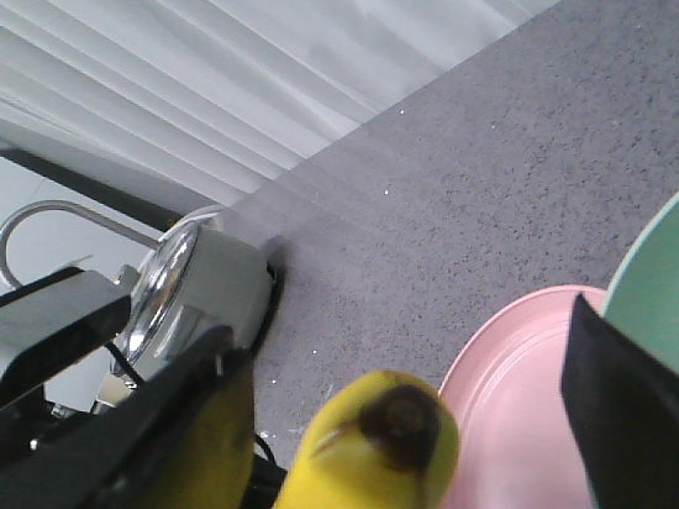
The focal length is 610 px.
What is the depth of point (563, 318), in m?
0.385
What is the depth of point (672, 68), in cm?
44.3
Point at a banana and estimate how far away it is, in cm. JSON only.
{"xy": [379, 447], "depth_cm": 12.2}
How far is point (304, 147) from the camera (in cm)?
107.8
